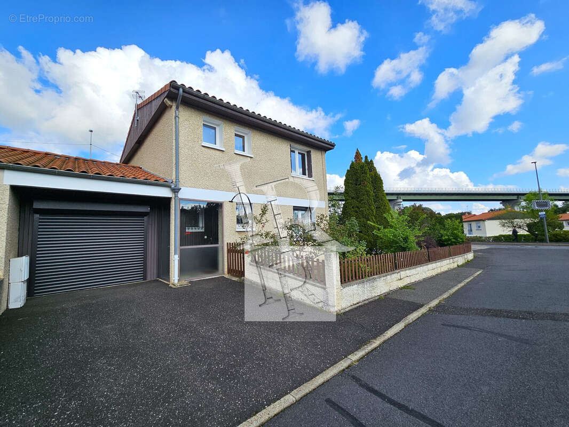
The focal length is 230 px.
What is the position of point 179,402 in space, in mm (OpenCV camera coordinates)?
(-976, 1752, 2146)

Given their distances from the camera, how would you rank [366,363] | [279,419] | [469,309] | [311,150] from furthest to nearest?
[311,150]
[469,309]
[366,363]
[279,419]

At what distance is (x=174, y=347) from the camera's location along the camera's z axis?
3145mm

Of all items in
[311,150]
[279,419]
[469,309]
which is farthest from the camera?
[311,150]

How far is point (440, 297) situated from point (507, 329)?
1785 mm

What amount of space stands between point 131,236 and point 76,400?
5487mm

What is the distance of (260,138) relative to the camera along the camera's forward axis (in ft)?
29.3

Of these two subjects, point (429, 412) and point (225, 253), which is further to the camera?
point (225, 253)

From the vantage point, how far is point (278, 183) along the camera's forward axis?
9.34 metres

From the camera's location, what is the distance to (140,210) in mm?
6945

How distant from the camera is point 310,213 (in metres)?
10.6

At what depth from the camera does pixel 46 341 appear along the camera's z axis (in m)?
3.28

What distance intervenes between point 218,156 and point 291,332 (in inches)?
233

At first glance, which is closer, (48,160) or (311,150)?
(48,160)

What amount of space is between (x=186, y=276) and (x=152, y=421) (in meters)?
5.13

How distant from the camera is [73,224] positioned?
602cm

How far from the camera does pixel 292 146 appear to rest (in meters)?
10.4

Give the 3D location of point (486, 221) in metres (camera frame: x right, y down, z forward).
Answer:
(34.29, 1.31, 39.34)

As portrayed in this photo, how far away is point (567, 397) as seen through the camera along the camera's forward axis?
217 cm

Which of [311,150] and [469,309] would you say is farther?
[311,150]

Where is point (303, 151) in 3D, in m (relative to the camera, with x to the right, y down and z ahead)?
(0.89, -2.93, 10.91)

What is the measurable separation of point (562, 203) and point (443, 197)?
40.9 metres

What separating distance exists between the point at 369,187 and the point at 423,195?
3358 centimetres
